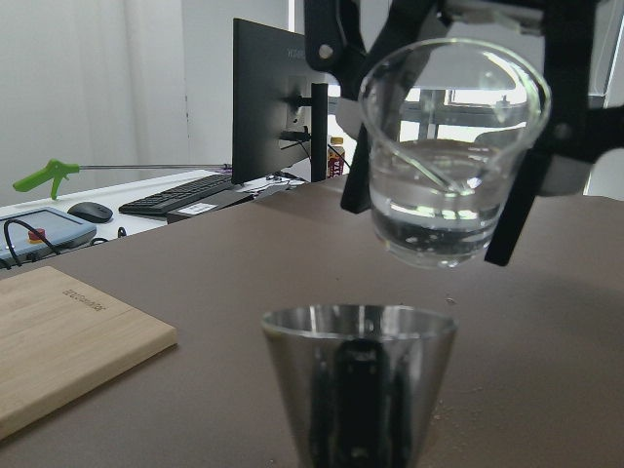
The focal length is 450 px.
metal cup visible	yes
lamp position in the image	not in this picture
